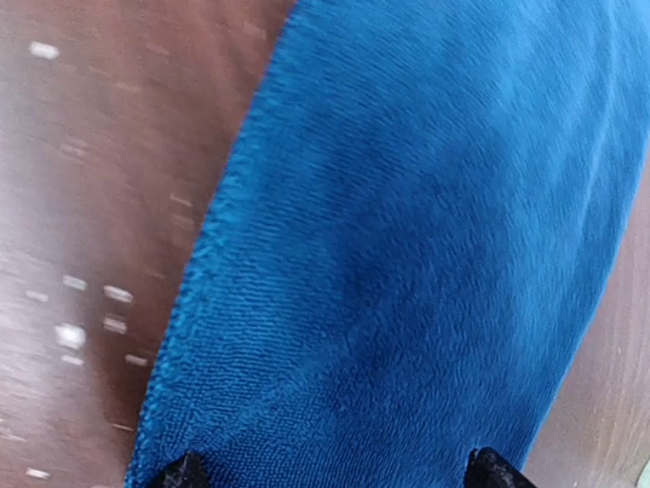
Could you figure out which of pixel (52, 292) and pixel (421, 293) is farther away?
Answer:
Pixel (421, 293).
Could you figure out which of pixel (488, 306) and pixel (291, 121) is farther away?
Answer:
Pixel (488, 306).
Depth to pixel (312, 162), please. Roughly is fine. Spell it out.
Answer:
Nine centimetres.
From the camera, how far is pixel (464, 92)? Roughly is fine. Spell it out.
Answer:
Ten centimetres.
